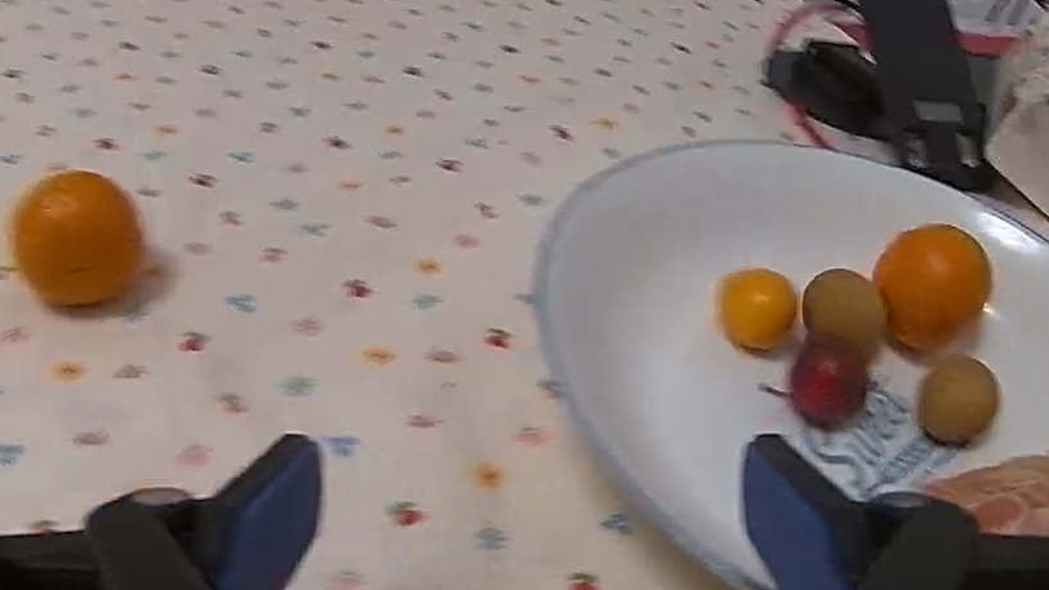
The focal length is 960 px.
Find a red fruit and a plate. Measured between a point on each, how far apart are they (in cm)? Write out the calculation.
Red fruit: pixel (829, 378), depth ≈ 25.4 cm
Plate: pixel (663, 396), depth ≈ 26.2 cm
Difference across the image ≈ 4.5 cm
Depth difference = 26.2 - 25.4 = 0.8 cm
Straight-line distance = √(difference across the image² + depth difference²) = √(4.5² + 0.8²) = 4.6 cm
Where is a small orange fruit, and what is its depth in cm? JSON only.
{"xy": [76, 233], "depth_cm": 24.4}
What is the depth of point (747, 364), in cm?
28.1
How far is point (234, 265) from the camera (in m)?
0.288
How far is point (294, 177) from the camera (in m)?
0.335
